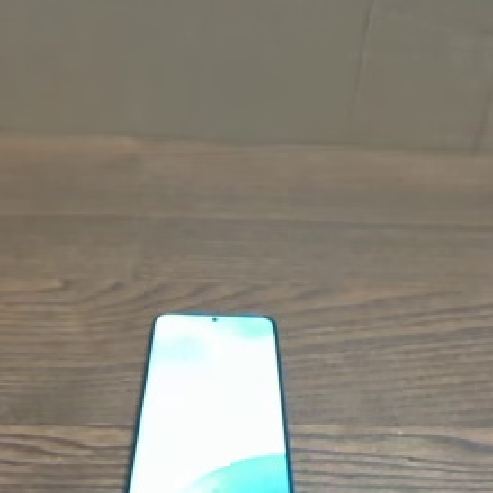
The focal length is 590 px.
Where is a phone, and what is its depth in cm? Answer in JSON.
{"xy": [213, 483], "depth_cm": 26.1}
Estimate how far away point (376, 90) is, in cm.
59.8
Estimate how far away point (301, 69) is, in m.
0.583
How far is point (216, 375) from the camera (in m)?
0.317
